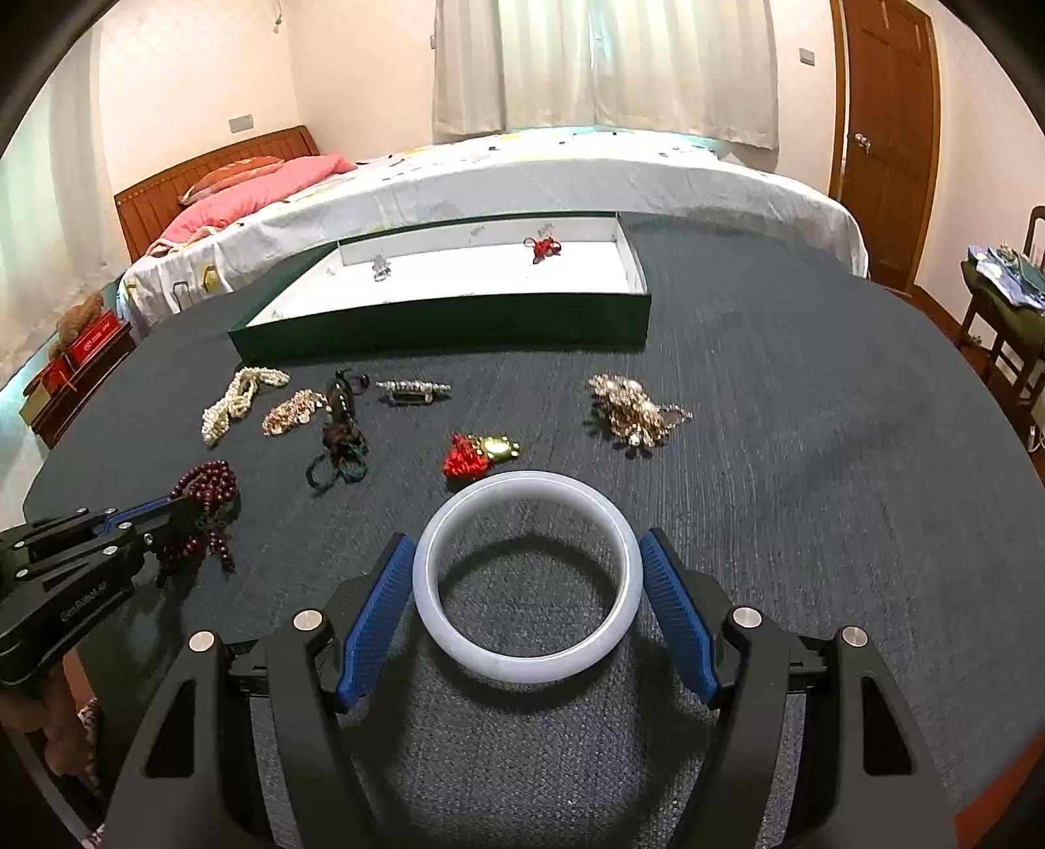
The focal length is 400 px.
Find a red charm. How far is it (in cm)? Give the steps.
Location: (466, 461)
Endpoints: (447, 453), (489, 466)
Size in the image = √((489 - 447)² + (466 - 453)²) = 44 px
Actual size ≈ 2.0 cm
Distance from the camera = focal length × actual size / size in the image = 400 × 2.0 / 44 = 18.2 cm
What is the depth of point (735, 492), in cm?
15.8
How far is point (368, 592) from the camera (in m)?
0.086
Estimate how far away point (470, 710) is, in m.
0.107
